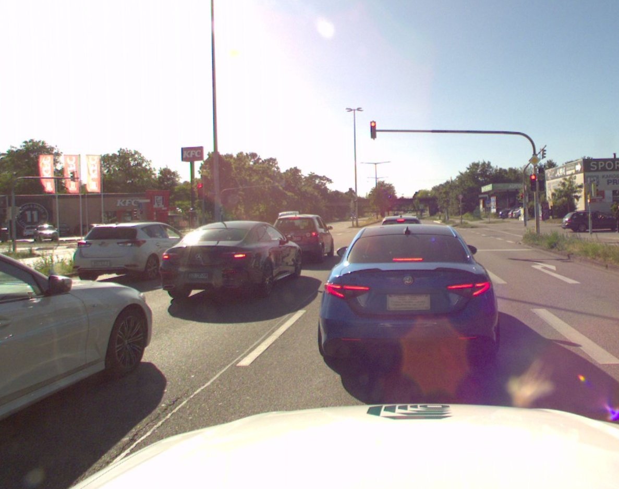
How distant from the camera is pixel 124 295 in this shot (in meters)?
5.37

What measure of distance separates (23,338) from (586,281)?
10226mm

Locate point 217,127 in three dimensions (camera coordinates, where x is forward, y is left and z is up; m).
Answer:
(27.08, 4.44, 5.99)

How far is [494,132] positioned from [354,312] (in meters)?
21.3

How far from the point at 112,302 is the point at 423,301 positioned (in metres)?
2.90

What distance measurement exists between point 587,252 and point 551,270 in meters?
3.22

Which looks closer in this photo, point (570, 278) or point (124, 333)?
point (124, 333)

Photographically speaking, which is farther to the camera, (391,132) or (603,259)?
(391,132)

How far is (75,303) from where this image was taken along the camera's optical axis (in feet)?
15.4

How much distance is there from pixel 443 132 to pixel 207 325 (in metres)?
19.1

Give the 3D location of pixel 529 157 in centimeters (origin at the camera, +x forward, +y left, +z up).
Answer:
(2286, -1077, 418)

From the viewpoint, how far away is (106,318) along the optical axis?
5.07m

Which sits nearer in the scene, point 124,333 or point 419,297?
point 419,297

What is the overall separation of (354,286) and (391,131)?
67.6 feet

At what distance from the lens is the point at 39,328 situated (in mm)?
4229

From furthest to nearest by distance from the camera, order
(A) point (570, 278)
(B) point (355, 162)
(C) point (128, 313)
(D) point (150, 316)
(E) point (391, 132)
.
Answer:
(B) point (355, 162) > (E) point (391, 132) > (A) point (570, 278) > (D) point (150, 316) > (C) point (128, 313)

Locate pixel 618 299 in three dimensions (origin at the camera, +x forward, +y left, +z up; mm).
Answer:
(8066, -5413, -974)

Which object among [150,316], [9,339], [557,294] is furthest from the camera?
[557,294]

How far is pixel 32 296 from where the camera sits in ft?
14.2

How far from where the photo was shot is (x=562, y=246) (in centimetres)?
1728

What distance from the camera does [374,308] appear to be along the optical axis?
472 cm

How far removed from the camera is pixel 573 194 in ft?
159

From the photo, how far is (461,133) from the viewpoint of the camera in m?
23.7
